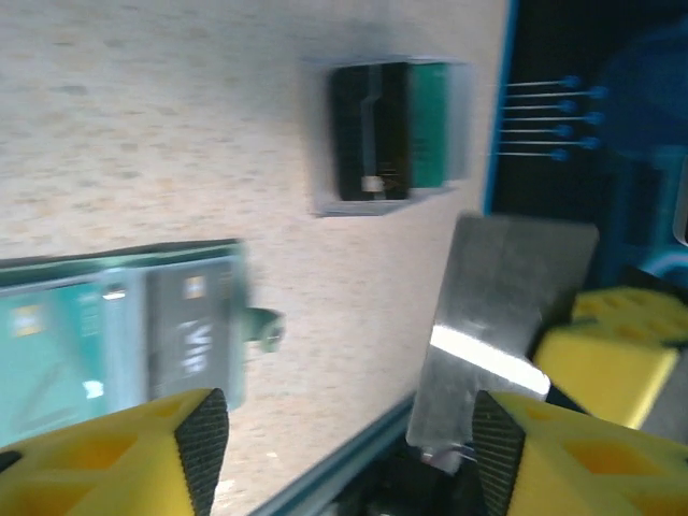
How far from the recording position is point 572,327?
0.479 feet

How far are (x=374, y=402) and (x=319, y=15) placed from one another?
0.350 meters

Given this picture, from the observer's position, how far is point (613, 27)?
60.9cm

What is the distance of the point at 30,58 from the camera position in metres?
0.150

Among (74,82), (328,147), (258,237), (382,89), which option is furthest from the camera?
(328,147)

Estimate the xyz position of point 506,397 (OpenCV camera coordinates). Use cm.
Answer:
(3.3, 2.8, 8.3)

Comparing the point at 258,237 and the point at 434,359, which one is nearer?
the point at 434,359

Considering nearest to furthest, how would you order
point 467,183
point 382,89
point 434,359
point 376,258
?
point 434,359 < point 382,89 < point 376,258 < point 467,183

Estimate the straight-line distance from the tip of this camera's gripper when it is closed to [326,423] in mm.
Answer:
286

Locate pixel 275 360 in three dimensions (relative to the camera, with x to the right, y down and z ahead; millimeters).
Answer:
(-47, 72, 291)

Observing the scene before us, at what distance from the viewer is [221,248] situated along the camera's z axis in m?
0.232

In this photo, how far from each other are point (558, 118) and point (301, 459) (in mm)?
619

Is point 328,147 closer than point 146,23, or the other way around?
point 146,23

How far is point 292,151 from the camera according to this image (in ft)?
0.896

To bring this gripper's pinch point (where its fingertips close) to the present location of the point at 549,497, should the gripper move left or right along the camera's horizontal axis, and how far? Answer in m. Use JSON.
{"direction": "right", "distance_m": 0.029}

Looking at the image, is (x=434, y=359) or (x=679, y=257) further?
(x=679, y=257)

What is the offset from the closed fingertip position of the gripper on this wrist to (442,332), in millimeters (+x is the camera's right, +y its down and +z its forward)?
(31, -9, 45)

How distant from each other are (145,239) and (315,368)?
0.181 metres

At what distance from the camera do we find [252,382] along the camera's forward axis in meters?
0.273

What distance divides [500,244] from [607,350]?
0.052 metres

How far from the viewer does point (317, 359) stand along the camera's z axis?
0.333 meters

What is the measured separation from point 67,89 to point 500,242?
171 millimetres

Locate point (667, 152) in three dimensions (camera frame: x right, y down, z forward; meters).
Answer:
(0.451, -0.147, 0.578)

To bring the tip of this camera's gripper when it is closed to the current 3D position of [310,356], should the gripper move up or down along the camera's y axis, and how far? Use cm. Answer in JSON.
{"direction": "down", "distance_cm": 4.2}

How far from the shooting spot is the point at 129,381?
0.190 meters

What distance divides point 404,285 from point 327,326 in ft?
0.456

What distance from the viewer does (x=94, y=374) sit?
0.175 m
